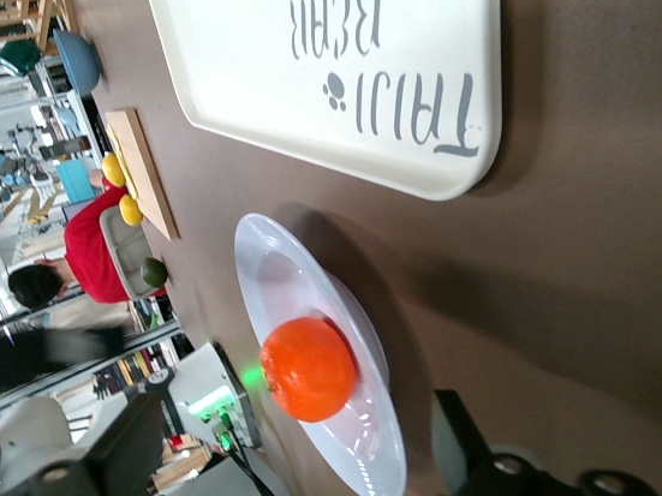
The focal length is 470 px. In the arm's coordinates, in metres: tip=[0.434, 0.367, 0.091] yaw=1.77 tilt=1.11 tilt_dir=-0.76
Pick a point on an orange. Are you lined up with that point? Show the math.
Orange: at (308, 364)
Spot straight below the gripper: (480, 297)
Error right in the picture ≈ -0.083 m
Error up in the picture ≈ -0.112 m
Picture right, in the arm's axes = (cos(yaw), sin(yaw)) = (cos(1.77), sin(1.77)) = (-0.198, 0.980)
Picture up, in the arm's axes = (-sin(yaw), cos(yaw)) = (-0.980, -0.198)
Move = error right × picture right + error up × picture up = -0.083 × (-0.198, 0.980) + (-0.112) × (-0.980, -0.198) = (0.126, -0.059) m
Target = tip + move = (0.434, 0.367) + (0.126, -0.059) = (0.560, 0.308) m
Distance to move = √(0.126² + (-0.059)²) = 0.139 m
Lined up (within 0.02 m)? 0.139 ≥ 0.02, so no
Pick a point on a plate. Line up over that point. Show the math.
Plate: at (284, 284)
Spot straight below the gripper: (480, 297)
Error right in the picture ≈ -0.161 m
Error up in the picture ≈ -0.114 m, ignoring height (the point only appears above the landing spot because of the viewpoint)
Picture right, in the arm's axes = (cos(yaw), sin(yaw)) = (cos(1.77), sin(1.77)) = (-0.198, 0.980)
Picture up, in the arm's axes = (-sin(yaw), cos(yaw)) = (-0.980, -0.198)
Move = error right × picture right + error up × picture up = -0.161 × (-0.198, 0.980) + (-0.114) × (-0.980, -0.198) = (0.144, -0.135) m
Target = tip + move = (0.434, 0.367) + (0.144, -0.135) = (0.578, 0.232) m
Distance to move = √(0.144² + (-0.135)²) = 0.197 m
Lined up before the move (within 0.02 m)? 0.197 ≥ 0.02, so no
